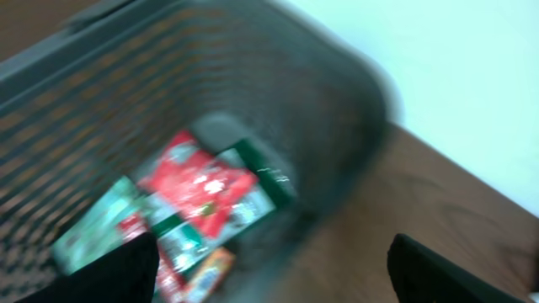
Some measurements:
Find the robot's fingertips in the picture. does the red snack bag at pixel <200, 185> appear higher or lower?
higher

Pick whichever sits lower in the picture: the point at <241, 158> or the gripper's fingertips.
the gripper's fingertips

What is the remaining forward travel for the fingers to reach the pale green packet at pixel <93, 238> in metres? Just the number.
0.221

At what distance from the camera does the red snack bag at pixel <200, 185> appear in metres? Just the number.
0.419

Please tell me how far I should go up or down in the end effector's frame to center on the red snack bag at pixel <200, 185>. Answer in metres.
0.159 down

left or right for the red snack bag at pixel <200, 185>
left

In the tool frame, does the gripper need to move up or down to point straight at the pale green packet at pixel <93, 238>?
down

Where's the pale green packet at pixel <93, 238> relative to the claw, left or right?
left

